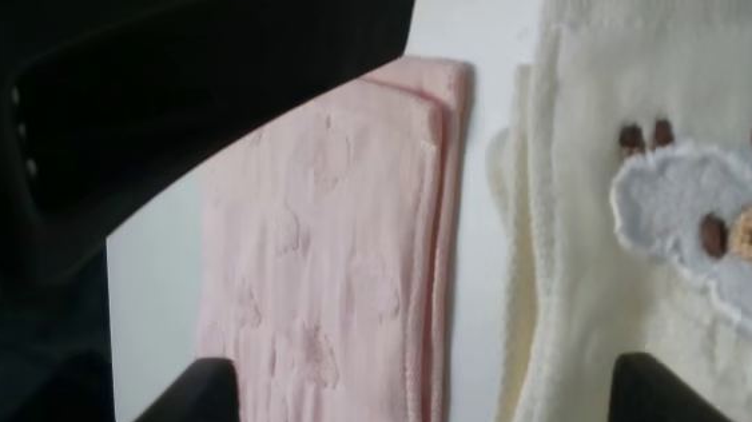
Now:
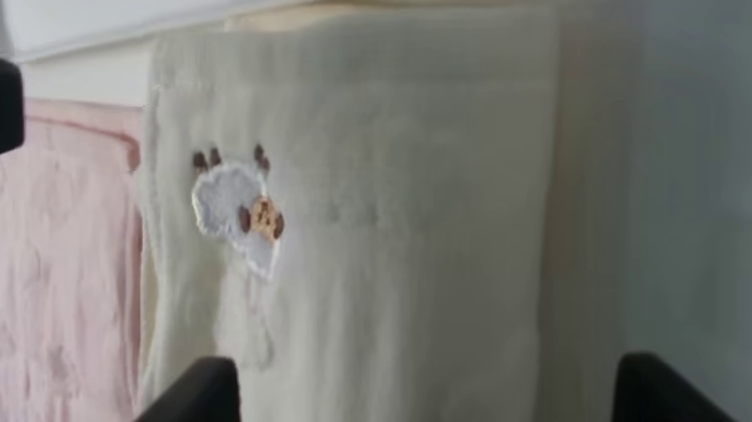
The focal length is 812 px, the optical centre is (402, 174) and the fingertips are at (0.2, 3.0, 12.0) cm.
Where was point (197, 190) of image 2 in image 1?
[621, 181]
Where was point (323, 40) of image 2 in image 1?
out of view
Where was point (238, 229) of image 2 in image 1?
[697, 248]
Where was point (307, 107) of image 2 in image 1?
out of view
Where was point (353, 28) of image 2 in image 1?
out of view
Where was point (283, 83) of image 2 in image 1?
out of view
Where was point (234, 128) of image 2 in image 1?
[712, 92]
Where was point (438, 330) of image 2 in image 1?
out of view
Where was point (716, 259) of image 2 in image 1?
out of view
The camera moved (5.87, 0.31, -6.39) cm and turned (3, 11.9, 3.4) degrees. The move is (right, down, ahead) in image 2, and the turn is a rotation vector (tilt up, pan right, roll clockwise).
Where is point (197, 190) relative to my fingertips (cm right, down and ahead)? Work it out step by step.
Same point in image 1: (621, 181)
Lens distortion: small
With the camera's turn undone = (621, 181) rotated by (-3, -11.9, -3.4) degrees = (449, 215)
Parallax in x = 449 − 197 = 252 px
Pixels from centre = 449 − 402 = 47 px
Depth = (focal length × move right − pixels from centre × move ahead) / parallax = (812 × 5.87 − 47 × (-6.39)) / 252 = (4766.44 − (-300.33)) / 252 = 5066.77 / 252 = 20.1 cm
Right of the camera = (x − centre x) × depth / focal length = (197 − 402) × 20.1 / 812 = -5.1 cm
Down from the camera = (y − centre y) × depth / focal length = (190 − 174) × 20.1 / 812 = 0.4 cm
Offset = (right, down, depth) − fingertips = (-5.1, 0.4, 20.1) − (0.2, 3.0, 12.0) = (-5.3, -2.6, 8.1) cm
Between the fingers? no
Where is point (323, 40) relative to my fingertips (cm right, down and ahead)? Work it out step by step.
Same point in image 1: out of view, so can't triangulate
Estimated depth ≈ 17.2 cm
Right of the camera = (x − centre x) × depth / focal length = (323 − 402) × 17.2 / 812 = -1.7 cm
Down from the camera = (y − centre y) × depth / focal length = (40 − 174) × 17.2 / 812 = -2.8 cm
Offset = (right, down, depth) − fingertips = (-1.7, -2.8, 17.2) − (0.2, 3.0, 12.0) = (-1.9, -5.8, 5.2) cm
Between the fingers? no
